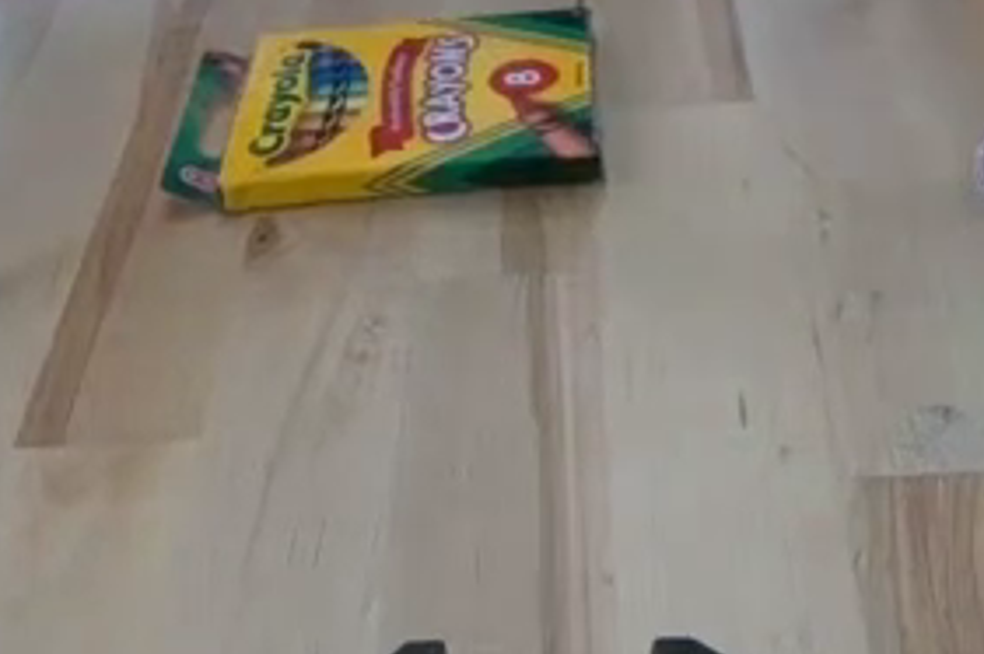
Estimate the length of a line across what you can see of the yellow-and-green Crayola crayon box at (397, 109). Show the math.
Physical span ≈ 11.3 cm
Edge pixels: (178, 128), (590, 93)
Apparent span = sqrt((590 - 178)^2 + (128 - 93)^2) = 413 px
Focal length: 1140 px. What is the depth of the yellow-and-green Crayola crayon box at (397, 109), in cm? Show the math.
Depth = focal length * physical span / apparent span = 1140 * 11.3 / 413 = 31.2 cm
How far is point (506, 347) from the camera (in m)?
0.254
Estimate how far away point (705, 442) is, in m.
0.230
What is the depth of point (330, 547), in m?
0.226
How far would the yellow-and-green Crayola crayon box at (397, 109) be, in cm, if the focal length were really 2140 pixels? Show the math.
Depth = focal length * physical span / apparent span = 2140 * 11.3 / 413 = 58.6 cm
